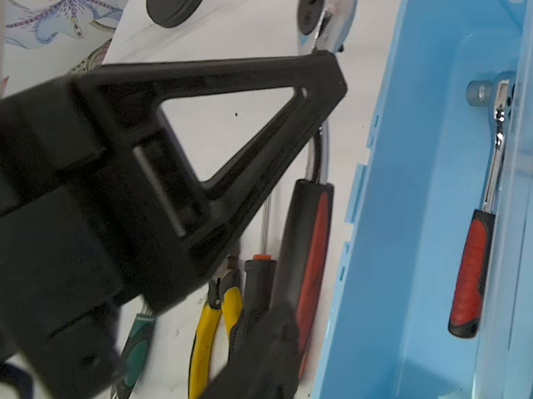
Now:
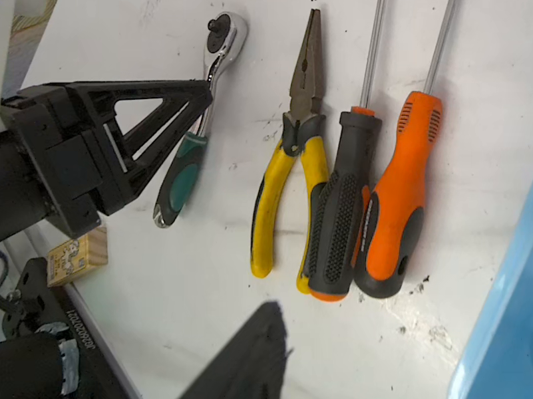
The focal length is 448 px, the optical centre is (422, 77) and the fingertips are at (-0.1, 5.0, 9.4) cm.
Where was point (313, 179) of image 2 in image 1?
[230, 323]
